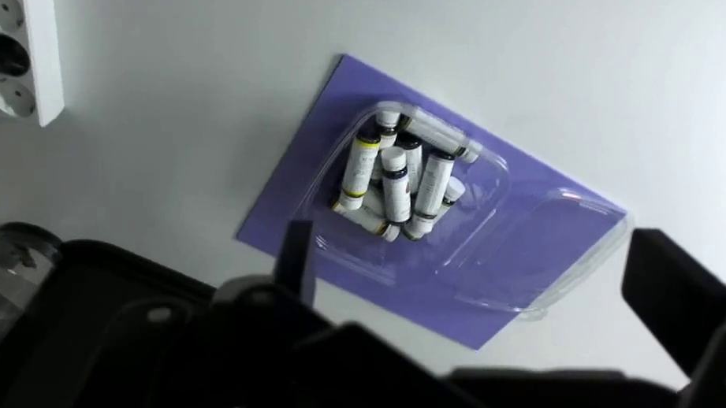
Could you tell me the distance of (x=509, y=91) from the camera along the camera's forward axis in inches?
20.29

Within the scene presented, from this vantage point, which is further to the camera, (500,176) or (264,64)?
(500,176)

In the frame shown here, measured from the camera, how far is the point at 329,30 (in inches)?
19.51

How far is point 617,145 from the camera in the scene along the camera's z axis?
54.0 centimetres

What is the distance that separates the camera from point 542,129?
53.5 cm

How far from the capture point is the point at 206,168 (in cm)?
59.6

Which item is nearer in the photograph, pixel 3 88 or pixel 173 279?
pixel 3 88

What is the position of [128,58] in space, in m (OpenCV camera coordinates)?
(-0.217, -0.135, 0.531)

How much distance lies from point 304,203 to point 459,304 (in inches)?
8.69

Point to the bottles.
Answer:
(396,187)

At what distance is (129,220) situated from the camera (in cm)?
65.2

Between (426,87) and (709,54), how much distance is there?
239 millimetres

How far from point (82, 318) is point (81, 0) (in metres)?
0.334

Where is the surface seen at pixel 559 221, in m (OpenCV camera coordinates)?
(0.201, 0.018, 0.594)

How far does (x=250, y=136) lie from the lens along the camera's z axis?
0.568 m

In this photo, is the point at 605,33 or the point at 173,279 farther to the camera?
the point at 173,279

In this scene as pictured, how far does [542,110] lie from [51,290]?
553 millimetres

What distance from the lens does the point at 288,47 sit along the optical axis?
509mm
